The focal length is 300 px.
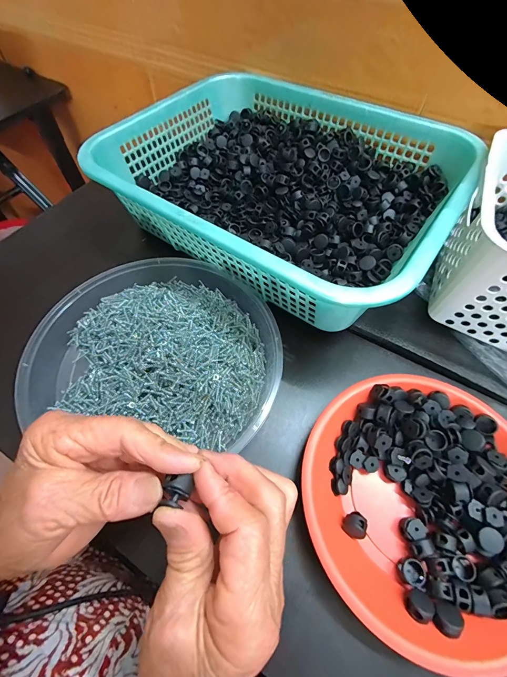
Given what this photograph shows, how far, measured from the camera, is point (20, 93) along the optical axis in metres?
0.625

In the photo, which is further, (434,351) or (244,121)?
(244,121)

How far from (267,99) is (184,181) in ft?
0.557

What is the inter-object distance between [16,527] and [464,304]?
36.2cm

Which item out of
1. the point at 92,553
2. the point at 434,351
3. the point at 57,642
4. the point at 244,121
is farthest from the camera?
the point at 244,121

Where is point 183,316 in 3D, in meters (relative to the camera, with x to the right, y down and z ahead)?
(-0.071, -0.023, 0.306)

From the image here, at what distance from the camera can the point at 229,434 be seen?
277mm

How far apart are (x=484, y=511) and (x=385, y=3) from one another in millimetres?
502

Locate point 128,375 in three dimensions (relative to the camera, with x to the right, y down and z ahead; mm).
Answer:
(-122, 36, 293)

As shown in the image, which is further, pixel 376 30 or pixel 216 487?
pixel 376 30

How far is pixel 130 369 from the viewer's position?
0.969 ft

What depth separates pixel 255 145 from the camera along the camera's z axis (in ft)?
1.372

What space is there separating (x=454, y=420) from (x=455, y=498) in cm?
6.4

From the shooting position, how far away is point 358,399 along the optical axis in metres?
0.278

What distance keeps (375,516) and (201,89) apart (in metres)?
0.552

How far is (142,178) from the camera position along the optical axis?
408 mm

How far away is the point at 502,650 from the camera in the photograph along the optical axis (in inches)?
7.59

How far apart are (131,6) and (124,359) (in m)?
0.812

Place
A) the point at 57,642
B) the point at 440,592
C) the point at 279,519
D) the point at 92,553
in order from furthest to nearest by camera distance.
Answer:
the point at 92,553 > the point at 57,642 > the point at 440,592 > the point at 279,519

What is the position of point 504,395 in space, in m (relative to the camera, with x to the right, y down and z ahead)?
(0.244, 0.055, 0.293)

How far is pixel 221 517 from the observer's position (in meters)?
0.149

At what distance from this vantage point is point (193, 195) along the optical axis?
42.0cm

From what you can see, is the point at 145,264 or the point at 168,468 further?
the point at 145,264
